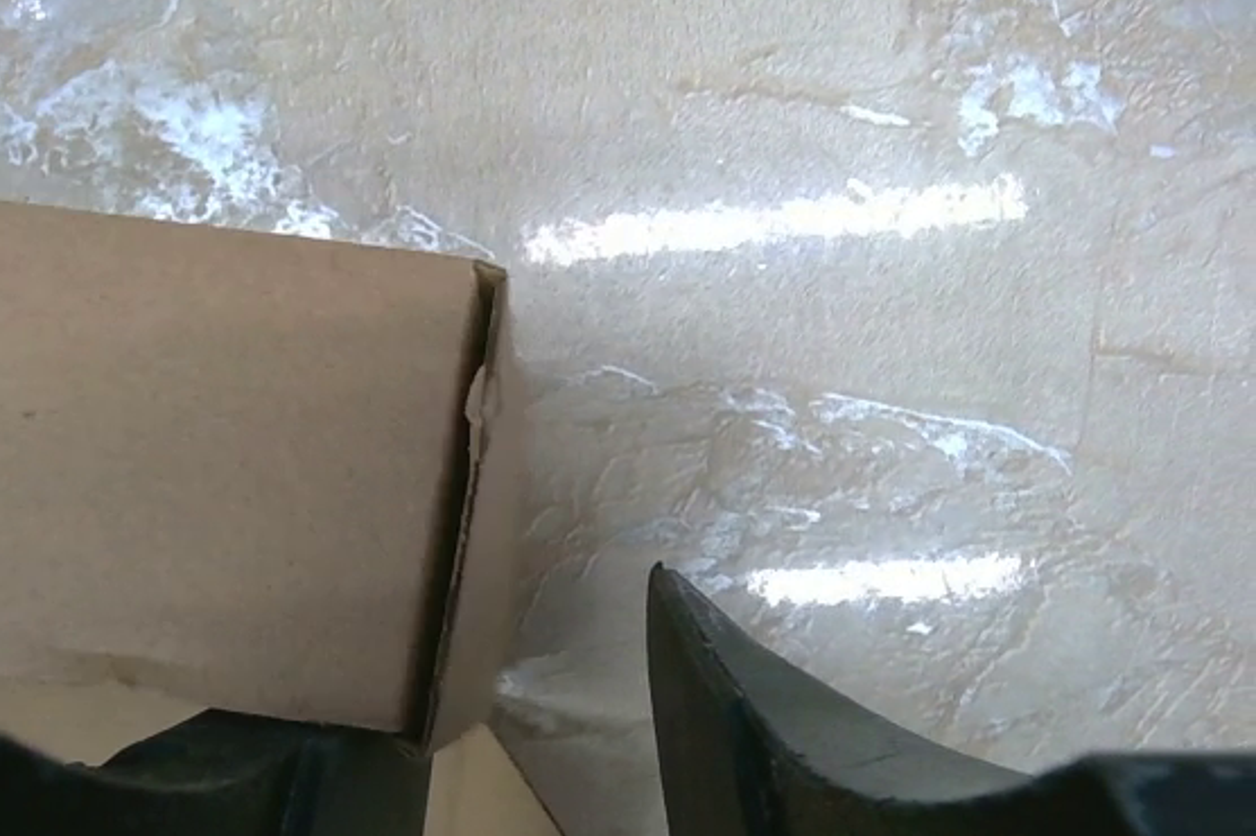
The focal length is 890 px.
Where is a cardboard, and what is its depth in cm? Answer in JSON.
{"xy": [199, 466], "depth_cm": 9.1}
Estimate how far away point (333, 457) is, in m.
0.091
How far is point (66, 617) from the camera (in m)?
0.089
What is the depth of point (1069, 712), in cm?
18.2
